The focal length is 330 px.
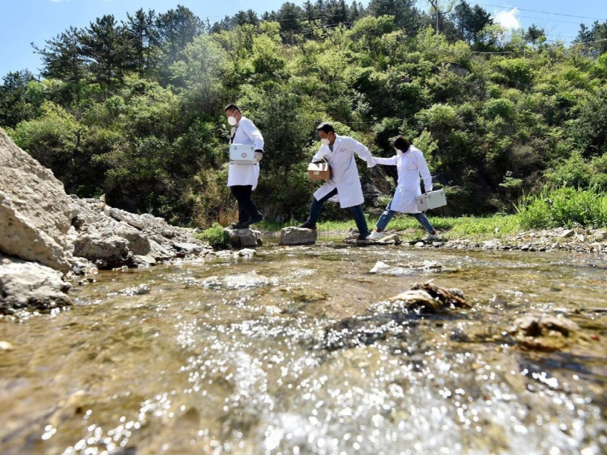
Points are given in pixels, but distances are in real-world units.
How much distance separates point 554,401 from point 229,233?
6.27 m

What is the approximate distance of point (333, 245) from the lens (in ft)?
23.5

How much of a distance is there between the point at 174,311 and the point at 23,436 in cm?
129

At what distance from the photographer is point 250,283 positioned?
3188 millimetres

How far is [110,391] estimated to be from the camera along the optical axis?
133 centimetres

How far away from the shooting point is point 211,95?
21722 mm

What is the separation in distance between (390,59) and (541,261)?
32.4m

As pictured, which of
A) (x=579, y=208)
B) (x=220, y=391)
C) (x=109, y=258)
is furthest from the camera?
(x=579, y=208)

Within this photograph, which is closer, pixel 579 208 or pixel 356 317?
pixel 356 317

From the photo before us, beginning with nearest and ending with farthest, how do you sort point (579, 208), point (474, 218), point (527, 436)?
point (527, 436) < point (579, 208) < point (474, 218)

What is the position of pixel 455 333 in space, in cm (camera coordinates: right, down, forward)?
(85, 60, 183)

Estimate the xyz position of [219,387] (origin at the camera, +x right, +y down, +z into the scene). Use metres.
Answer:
(-0.35, 0.67, 1.37)

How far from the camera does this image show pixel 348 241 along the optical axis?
25.1ft

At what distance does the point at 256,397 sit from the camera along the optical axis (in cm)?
130

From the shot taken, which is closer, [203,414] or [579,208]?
[203,414]

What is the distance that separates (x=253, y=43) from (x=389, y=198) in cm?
2392

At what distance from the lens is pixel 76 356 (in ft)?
5.34

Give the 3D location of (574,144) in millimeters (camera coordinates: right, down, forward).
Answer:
(17042, -5211, 20559)

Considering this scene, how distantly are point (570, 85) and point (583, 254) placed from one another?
132ft

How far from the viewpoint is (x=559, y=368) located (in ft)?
4.55

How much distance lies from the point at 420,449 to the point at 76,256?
15.0 ft

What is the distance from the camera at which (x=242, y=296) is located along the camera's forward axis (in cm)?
269
